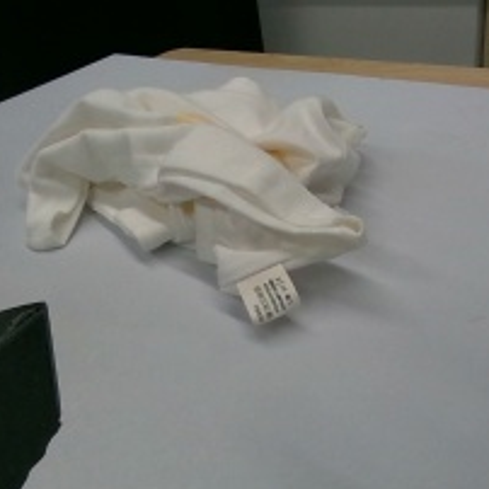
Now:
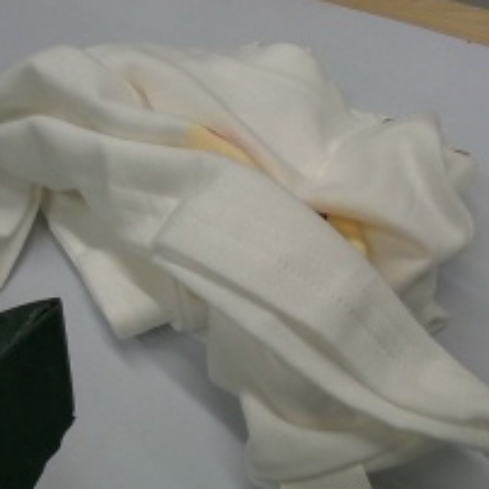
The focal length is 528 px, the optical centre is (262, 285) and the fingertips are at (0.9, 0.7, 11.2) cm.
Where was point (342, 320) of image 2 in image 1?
[260, 184]
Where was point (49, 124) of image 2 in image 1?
[94, 132]
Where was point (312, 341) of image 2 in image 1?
[245, 197]
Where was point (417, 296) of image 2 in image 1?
[327, 198]
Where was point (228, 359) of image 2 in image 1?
[205, 234]
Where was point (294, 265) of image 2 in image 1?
[233, 161]
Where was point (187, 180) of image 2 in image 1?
[175, 138]
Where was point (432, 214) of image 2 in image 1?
[319, 141]
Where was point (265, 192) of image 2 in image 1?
[217, 133]
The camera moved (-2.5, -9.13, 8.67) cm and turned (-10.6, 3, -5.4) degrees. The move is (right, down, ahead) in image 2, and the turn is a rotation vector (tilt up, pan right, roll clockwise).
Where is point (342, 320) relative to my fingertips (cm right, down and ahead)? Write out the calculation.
In image 1: (260, 184)
Lens distortion: small
Corrected for the turn = (260, 184) rotated by (10.6, -3, 5.4) degrees = (246, 77)
Parallax in y = 77 - 320 = -243 px
Pixels from centre = 77 - 285 = -208 px
Depth = (focal length * move down - pixels from centre * move ahead) / parallax = (528 * (-9.13) - (-208) * 8.67) / (-243) = (-4820.64 - (-1803.36)) / (-243) = -3017.28 / (-243) = 12.4 cm
Right of the camera = (x - centre x) * depth / focal length = (342 - 262) * 12.4 / 528 = 1.9 cm
Down from the camera = (y - centre y) * depth / focal length = (320 - 285) * 12.4 / 528 = 0.8 cm
From the fingertips = (right, down, depth) - fingertips = (1.9, 0.8, 12.4) - (0.9, 0.7, 11.2) = (1.0, 0.1, 1.2) cm
Would closing now pinch that exact spot? maybe
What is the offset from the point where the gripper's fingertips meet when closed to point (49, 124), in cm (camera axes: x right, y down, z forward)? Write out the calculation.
In image 1: (94, 132)
Lens distortion: small
Corrected for the turn = (94, 132) rotated by (10.6, -3, 5.4) degrees = (70, -4)
Parallax in y = -4 - 124 = -128 px
Pixels from centre = -4 - 285 = -289 px
Depth = (focal length * move down - pixels from centre * move ahead) / parallax = (528 * (-9.13) - (-289) * 8.67) / (-128) = (-4820.64 - (-2505.63)) / (-128) = -2315.01 / (-128) = 18.1 cm
Right of the camera = (x - centre x) * depth / focal length = (49 - 262) * 18.1 / 528 = -7.3 cm
Down from the camera = (y - centre y) * depth / focal length = (124 - 285) * 18.1 / 528 = -5.5 cm
From the fingertips = (right, down, depth) - fingertips = (-7.3, -5.5, 18.1) - (0.9, 0.7, 11.2) = (-8.2, -6.2, 6.9) cm
Would closing now pinch that exact spot? no
